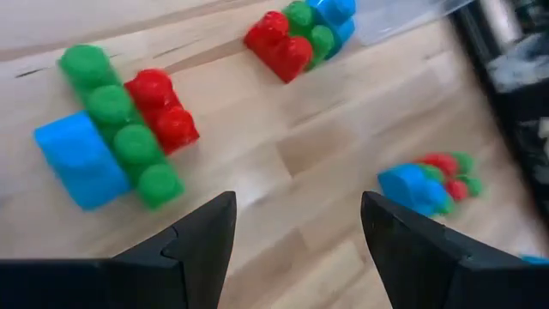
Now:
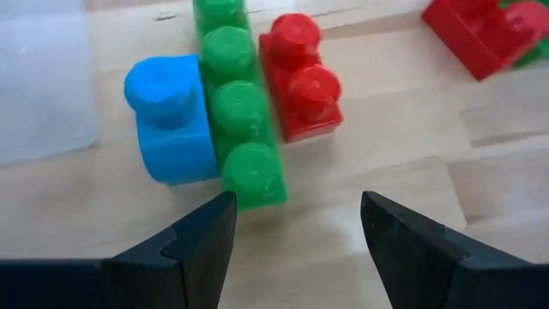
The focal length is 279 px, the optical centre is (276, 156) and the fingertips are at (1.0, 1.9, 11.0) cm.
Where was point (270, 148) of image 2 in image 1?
[164, 165]
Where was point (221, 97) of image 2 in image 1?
[120, 142]
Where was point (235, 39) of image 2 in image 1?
[113, 96]
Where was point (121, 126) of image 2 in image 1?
[28, 174]
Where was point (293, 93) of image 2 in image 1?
[163, 130]
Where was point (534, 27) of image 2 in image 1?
[304, 54]
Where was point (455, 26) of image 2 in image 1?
[264, 49]
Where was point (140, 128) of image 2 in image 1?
[64, 178]
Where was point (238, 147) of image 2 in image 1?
[144, 172]
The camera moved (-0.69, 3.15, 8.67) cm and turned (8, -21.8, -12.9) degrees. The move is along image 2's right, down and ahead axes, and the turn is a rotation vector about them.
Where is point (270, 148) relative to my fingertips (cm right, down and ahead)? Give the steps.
Match in image 1: (164, 165)
Lens distortion: small
Without the rotation = (164, 165) rotated by (-8, 21.8, 12.9) degrees = (271, 190)
Parallax in y = 190 - 148 = 42 px
Pixels from centre = 190 - 156 = 34 px
Depth = (focal length * move down - pixels from centre * move ahead) / parallax = (279 * 3.15 - 34 * 8.67) / 42 = (878.85 - 294.78) / 42 = 584.07 / 42 = 13.9 cm
Right of the camera = (x - centre x) * depth / focal length = (270 - 276) * 13.9 / 279 = -0.3 cm
Down from the camera = (y - centre y) * depth / focal length = (148 - 156) * 13.9 / 279 = -0.4 cm
Offset = (right, down, depth) - fingertips = (-0.3, -0.4, 13.9) - (1.0, 1.9, 11.0) = (-1.3, -2.3, 2.9) cm
Between the fingers? no
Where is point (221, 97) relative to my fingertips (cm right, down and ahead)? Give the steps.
Match in image 1: (120, 142)
Lens distortion: small
Without the rotation = (120, 142) rotated by (-8, 21.8, 12.9) degrees = (241, 161)
Parallax in y = 161 - 97 = 64 px
Pixels from centre = 161 - 156 = 5 px
Depth = (focal length * move down - pixels from centre * move ahead) / parallax = (279 * 3.15 - 5 * 8.67) / 64 = (878.85 - 43.35) / 64 = 835.5 / 64 = 13.1 cm
Right of the camera = (x - centre x) * depth / focal length = (221 - 276) * 13.1 / 279 = -2.6 cm
Down from the camera = (y - centre y) * depth / focal length = (97 - 156) * 13.1 / 279 = -2.8 cm
Offset = (right, down, depth) - fingertips = (-2.6, -2.8, 13.1) - (1.0, 1.9, 11.0) = (-3.6, -4.7, 2.1) cm
Between the fingers? no
